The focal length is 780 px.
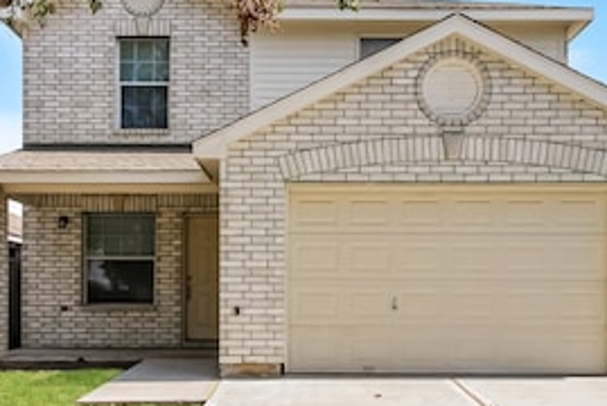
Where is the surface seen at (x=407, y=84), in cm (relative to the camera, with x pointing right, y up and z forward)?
(130, 149, 987)

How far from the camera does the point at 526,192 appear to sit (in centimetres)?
1007

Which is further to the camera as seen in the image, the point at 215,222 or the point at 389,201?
the point at 215,222

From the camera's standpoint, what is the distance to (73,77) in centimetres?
1355

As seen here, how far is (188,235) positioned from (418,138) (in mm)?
4928

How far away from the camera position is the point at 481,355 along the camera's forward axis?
33.2 feet

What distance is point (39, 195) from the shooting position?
12.9 metres

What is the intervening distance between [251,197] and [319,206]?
2.96 ft

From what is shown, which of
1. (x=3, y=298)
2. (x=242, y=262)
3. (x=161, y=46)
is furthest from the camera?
(x=161, y=46)

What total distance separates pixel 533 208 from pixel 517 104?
53.1 inches

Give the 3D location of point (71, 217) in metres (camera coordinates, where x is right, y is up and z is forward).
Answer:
(-3.93, -0.25, 13.15)

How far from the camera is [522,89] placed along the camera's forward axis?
389 inches

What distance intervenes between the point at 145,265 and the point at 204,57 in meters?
3.75

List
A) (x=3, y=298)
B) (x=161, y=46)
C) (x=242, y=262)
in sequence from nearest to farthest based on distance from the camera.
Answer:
(x=242, y=262) → (x=3, y=298) → (x=161, y=46)

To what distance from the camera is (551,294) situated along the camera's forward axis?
10089mm

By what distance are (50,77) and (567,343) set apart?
9.40 metres

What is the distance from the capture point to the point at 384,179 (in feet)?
32.4

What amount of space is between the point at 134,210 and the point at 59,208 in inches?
49.6

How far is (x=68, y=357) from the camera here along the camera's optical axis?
11897mm

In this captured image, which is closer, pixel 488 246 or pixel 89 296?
pixel 488 246

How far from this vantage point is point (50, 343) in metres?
13.1

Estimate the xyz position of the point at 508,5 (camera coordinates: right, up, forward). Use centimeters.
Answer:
(366, 353, 1399)

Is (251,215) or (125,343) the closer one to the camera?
(251,215)
